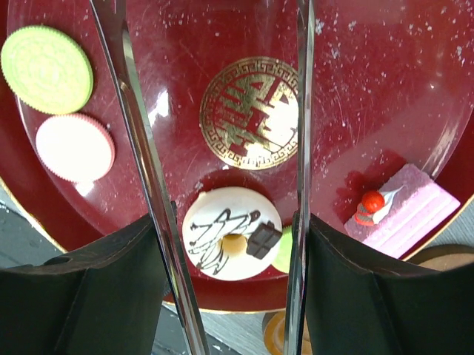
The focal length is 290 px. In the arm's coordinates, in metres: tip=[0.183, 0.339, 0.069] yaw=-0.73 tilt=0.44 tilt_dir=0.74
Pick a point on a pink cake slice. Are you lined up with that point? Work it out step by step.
Pink cake slice: at (422, 203)
Going straight down, the gripper lands at: (230, 172)
Offset right in the picture ≈ 0.123 m
Offset up in the picture ≈ -0.012 m
Picture right, in the arm's axes = (cos(yaw), sin(yaw)) = (cos(-0.73), sin(-0.73)) = (0.745, -0.667)
Picture up, in the arm's axes = (-sin(yaw), cos(yaw)) = (0.667, 0.745)
Move = offset right × picture right + offset up × picture up = 0.123 × (0.745, -0.667) + (-0.012) × (0.667, 0.745) = (0.084, -0.091) m
Goal = tip + move = (0.183, 0.339) + (0.084, -0.091) = (0.267, 0.248) m
Distance to move = √(0.084² + (-0.091)²) = 0.124 m
Lined up (within 0.02 m)? 0.124 ≥ 0.02, so no
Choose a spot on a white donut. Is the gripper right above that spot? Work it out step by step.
White donut: at (224, 211)
Going straight down, the gripper lands at: (230, 172)
Offset right in the picture ≈ -0.004 m
Offset up in the picture ≈ -0.013 m
Picture right, in the arm's axes = (cos(yaw), sin(yaw)) = (cos(-0.73), sin(-0.73)) = (0.745, -0.667)
Picture up, in the arm's axes = (-sin(yaw), cos(yaw)) = (0.667, 0.745)
Move = offset right × picture right + offset up × picture up = -0.004 × (0.745, -0.667) + (-0.013) × (0.667, 0.745) = (-0.012, -0.007) m
Goal = tip + move = (0.183, 0.339) + (-0.012, -0.007) = (0.171, 0.332) m
Distance to move = √((-0.012)² + (-0.007)²) = 0.014 m
Lined up (within 0.02 m)? 0.014 < 0.02, so yes
